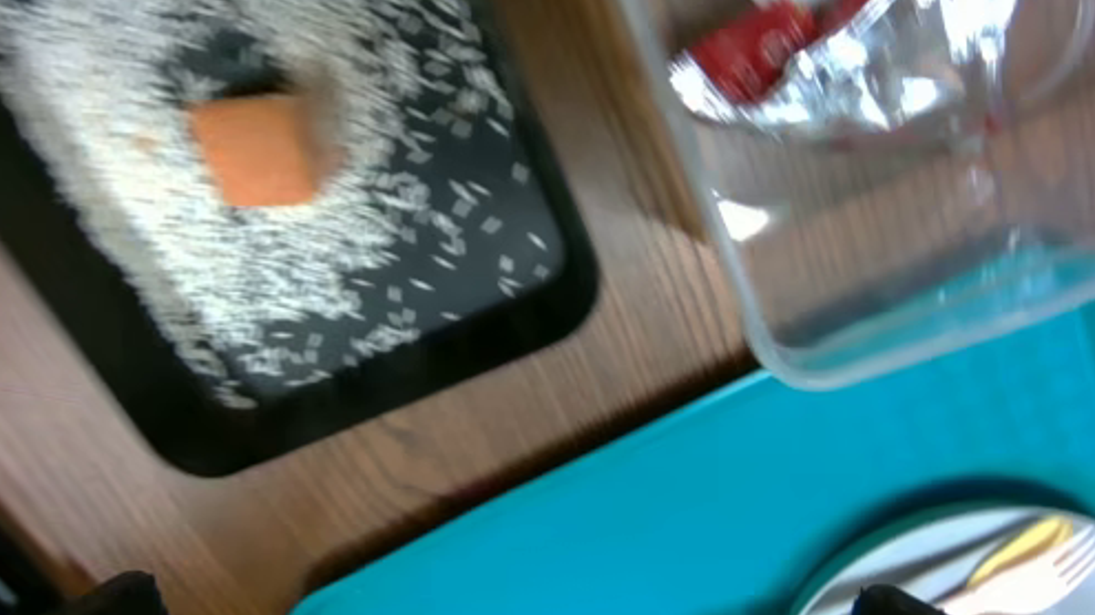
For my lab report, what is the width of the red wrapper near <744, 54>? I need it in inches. 0.9 in
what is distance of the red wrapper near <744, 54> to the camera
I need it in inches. The depth is 8.8 in.
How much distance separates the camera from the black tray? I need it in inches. That's 11.8 in.
